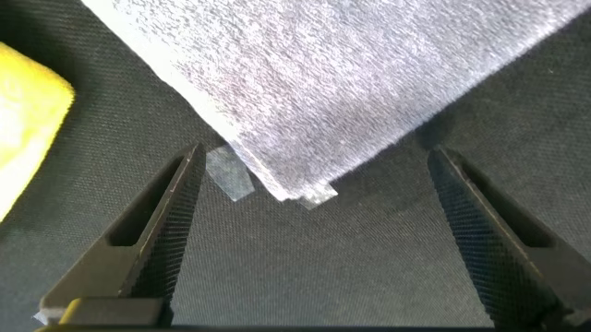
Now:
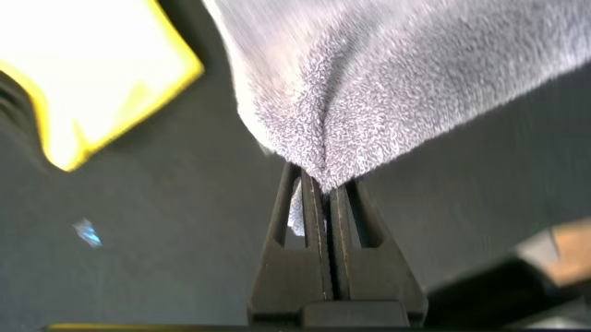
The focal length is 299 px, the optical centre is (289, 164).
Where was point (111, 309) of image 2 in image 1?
out of view
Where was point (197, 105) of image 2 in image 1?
[95, 151]
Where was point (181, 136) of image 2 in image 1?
[96, 198]
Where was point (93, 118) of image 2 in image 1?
out of view
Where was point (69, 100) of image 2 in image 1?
out of view
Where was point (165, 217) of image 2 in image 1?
hidden
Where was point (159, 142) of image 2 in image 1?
[72, 211]
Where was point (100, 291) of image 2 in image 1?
out of view
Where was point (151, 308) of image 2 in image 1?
out of view
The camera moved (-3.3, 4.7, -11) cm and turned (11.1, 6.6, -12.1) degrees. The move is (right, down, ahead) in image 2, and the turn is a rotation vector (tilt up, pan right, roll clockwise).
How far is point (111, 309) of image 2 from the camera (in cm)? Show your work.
In image 1: out of view, so can't triangulate
Depth ≈ 31.5 cm
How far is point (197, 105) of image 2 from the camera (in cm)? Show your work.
In image 1: (95, 151)
Lens distortion: small
With the camera's turn undone = (95, 151) rotated by (-11.1, -6.6, 12.1) degrees = (44, 162)
Parallax in x = 44 - 197 = -153 px
Pixels from centre = 44 - 289 = -245 px
Depth = (focal length × move right - pixels from centre × move ahead) / parallax = (299 × (-3.3) - (-245) × (-11)) / (-153) = (-986.7 - 2695) / (-153) = -3681.7 / (-153) = 24.1 cm
